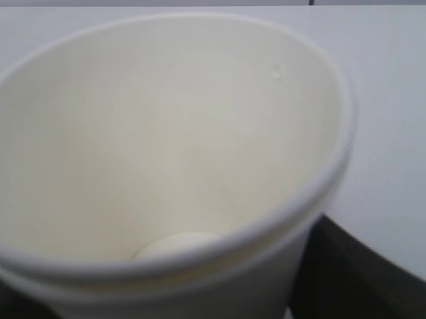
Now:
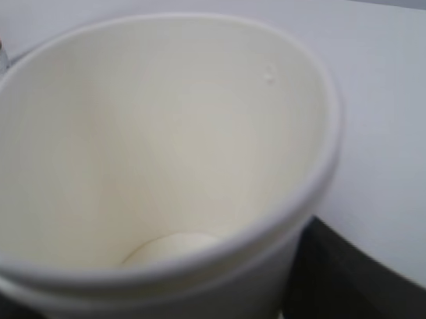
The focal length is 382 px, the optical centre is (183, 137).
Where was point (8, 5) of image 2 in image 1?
out of view
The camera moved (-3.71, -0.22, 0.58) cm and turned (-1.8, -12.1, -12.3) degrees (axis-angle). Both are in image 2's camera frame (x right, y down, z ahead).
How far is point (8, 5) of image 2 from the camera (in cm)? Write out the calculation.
In image 1: out of view, so can't triangulate
Depth by eye ≈ 39.3 cm
